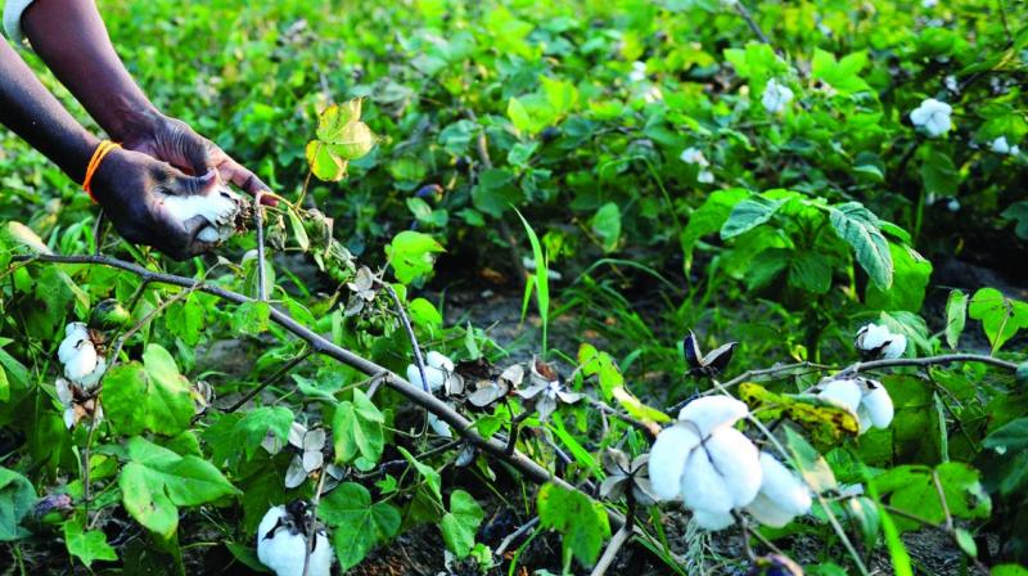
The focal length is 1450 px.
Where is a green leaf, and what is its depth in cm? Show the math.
Pixel: (166, 485)
Endpoints: (118, 480), (238, 491)
Apparent span = sqrt((238 - 118)**2 + (491 - 480)**2) = 121 px
Actual span ~ 9.1 cm
Depth = focal length * actual span / apparent span = 1450 * 9.1 / 121 = 109.0 cm
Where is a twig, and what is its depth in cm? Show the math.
Pixel: (351, 361)
Endpoints: (12, 259), (639, 531)
Apparent span = sqrt((639 - 12)**2 + (531 - 259)**2) = 683 px
Actual span ~ 57.2 cm
Depth = focal length * actual span / apparent span = 1450 * 57.2 / 683 = 121.4 cm
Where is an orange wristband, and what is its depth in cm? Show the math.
Pixel: (97, 165)
Endpoints: (86, 193), (107, 140)
Apparent span = sqrt((107 - 86)**2 + (193 - 140)**2) = 57 px
Actual span ~ 4.9 cm
Depth = focal length * actual span / apparent span = 1450 * 4.9 / 57 = 124.6 cm
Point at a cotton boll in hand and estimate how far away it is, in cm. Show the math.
Pixel: (211, 211)
Endpoints: (165, 205), (243, 219)
Apparent span = sqrt((243 - 165)**2 + (219 - 205)**2) = 79 px
Actual span ~ 6.8 cm
Depth = focal length * actual span / apparent span = 1450 * 6.8 / 79 = 124.8 cm
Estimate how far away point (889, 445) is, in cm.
121.2
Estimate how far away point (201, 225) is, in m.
1.236
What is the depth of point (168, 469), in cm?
110.6
